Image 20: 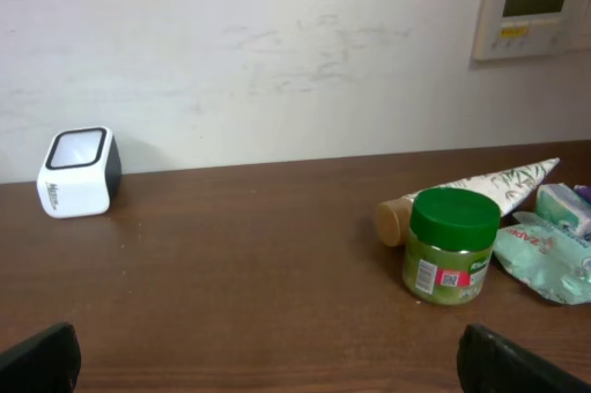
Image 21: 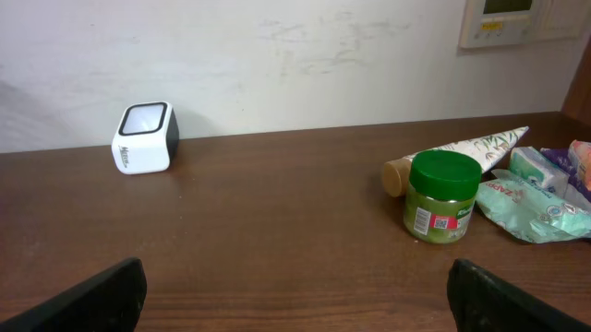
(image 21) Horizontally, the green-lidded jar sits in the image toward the right.
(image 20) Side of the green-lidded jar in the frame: right.
